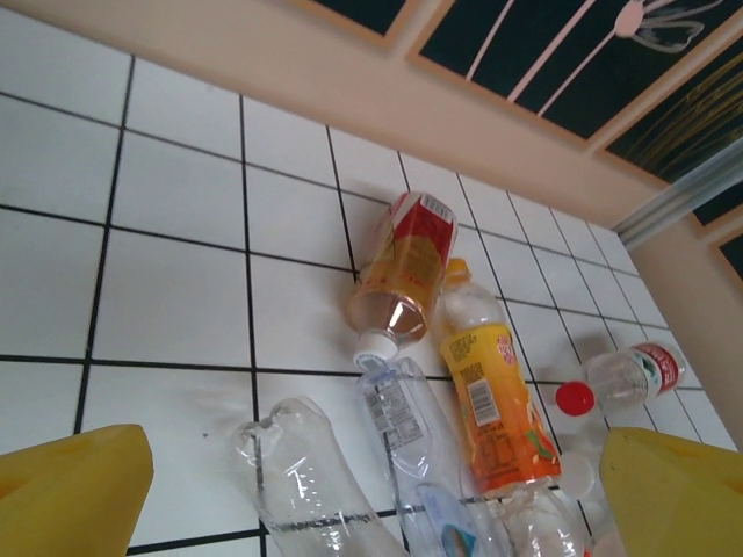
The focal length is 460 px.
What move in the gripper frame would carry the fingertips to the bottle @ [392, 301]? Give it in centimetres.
1.5 centimetres to the right, 9.4 centimetres down, 23.2 centimetres forward
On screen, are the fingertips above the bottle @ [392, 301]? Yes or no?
No
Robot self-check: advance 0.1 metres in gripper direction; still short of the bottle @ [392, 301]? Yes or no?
Yes
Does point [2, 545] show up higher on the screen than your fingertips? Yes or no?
No
